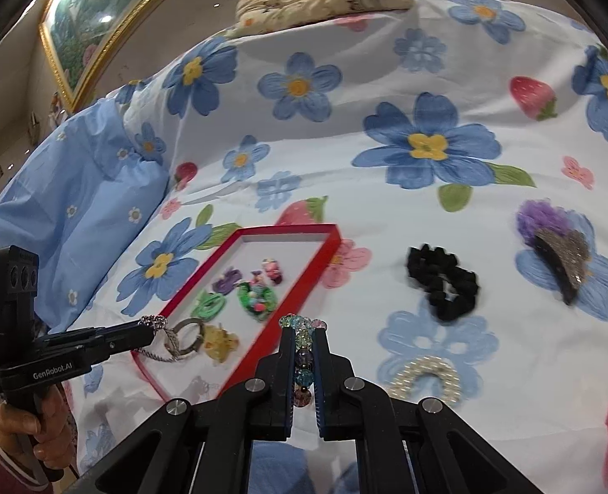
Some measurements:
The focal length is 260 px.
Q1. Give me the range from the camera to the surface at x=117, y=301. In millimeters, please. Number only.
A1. 472

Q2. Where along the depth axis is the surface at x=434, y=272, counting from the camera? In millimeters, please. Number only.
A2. 227

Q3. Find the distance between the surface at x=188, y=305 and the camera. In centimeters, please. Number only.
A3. 36.9

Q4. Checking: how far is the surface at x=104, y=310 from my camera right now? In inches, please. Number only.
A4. 18.0

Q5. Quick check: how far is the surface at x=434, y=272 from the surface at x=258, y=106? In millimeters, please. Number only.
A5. 522

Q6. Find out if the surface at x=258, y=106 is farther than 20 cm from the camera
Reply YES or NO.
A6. YES.

